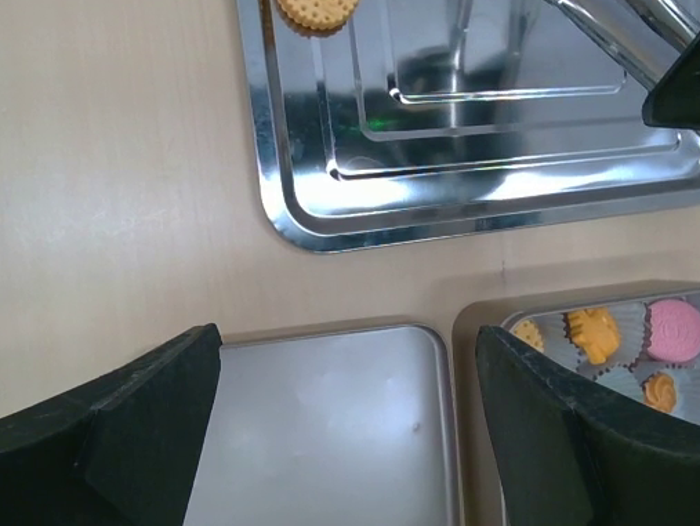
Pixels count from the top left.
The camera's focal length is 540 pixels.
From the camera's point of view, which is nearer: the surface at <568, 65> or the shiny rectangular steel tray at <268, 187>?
The shiny rectangular steel tray at <268, 187>.
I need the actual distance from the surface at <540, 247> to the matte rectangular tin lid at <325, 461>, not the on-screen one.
19.6 centimeters.
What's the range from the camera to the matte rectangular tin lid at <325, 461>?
32.0 centimeters.
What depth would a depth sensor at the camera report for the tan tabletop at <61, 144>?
28.2 centimeters.
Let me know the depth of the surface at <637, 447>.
6.3 centimeters.
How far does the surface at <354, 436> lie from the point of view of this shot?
32.5 centimeters.
